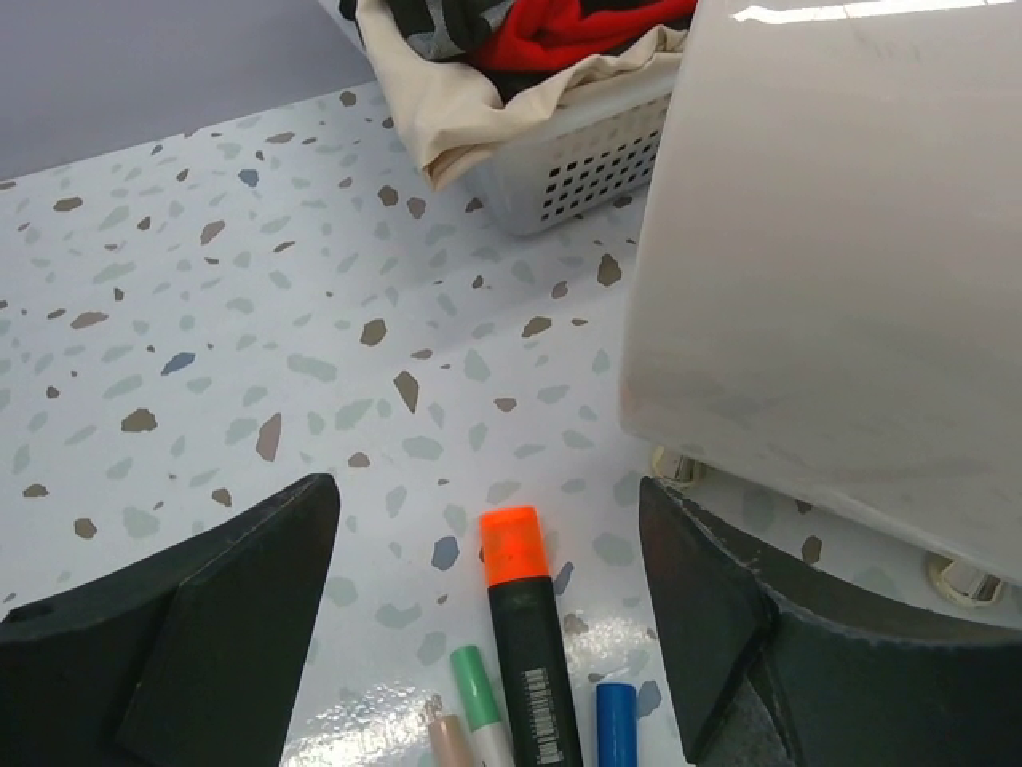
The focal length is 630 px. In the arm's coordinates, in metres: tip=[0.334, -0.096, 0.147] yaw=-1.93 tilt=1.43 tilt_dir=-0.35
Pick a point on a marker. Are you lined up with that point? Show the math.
Marker: pixel (522, 606)
Spot straight below the gripper: (520, 617)
Offset right in the picture ~ 0.002 m
Offset up in the picture ~ 0.004 m
Picture right, in the arm's axes = (cos(yaw), sin(yaw)) = (cos(-1.93), sin(-1.93)) = (-0.352, -0.936)
Picture up, in the arm's axes = (-sin(yaw), cos(yaw)) = (0.936, -0.352)
Move = offset right * picture right + offset up * picture up = 0.002 * (-0.352, -0.936) + 0.004 * (0.936, -0.352) = (0.003, -0.003) m
Target = tip + move = (0.334, -0.096) + (0.003, -0.003) = (0.337, -0.099) m
Length of the move = sqrt(0.003**2 + (-0.003)**2) = 0.004 m
Lined up (within 0.02 m)? 0.004 < 0.02, so yes
